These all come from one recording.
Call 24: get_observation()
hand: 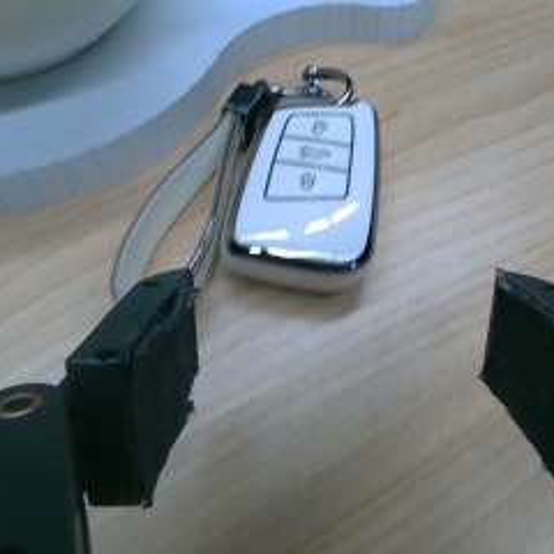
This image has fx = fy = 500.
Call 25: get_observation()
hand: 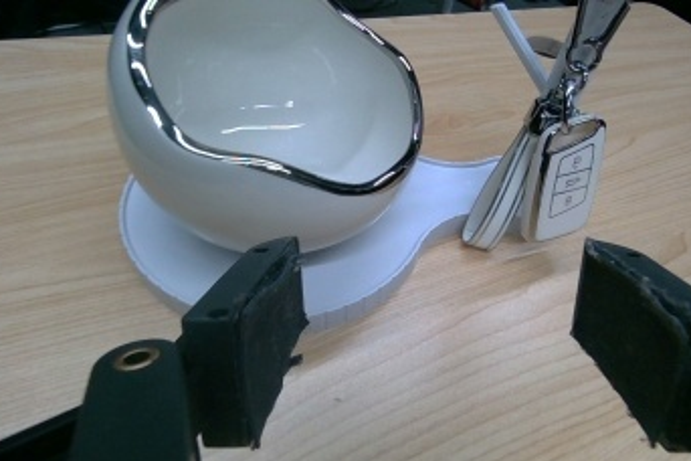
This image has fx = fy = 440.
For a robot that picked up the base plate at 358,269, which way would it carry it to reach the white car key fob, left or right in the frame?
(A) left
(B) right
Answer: (B) right
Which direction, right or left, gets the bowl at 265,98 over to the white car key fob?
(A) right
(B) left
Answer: (A) right
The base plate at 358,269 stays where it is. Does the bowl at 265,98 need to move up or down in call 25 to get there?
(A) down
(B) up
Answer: (A) down
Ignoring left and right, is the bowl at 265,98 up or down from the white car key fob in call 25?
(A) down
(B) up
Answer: (B) up
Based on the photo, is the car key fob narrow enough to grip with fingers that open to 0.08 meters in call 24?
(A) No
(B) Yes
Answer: (B) Yes
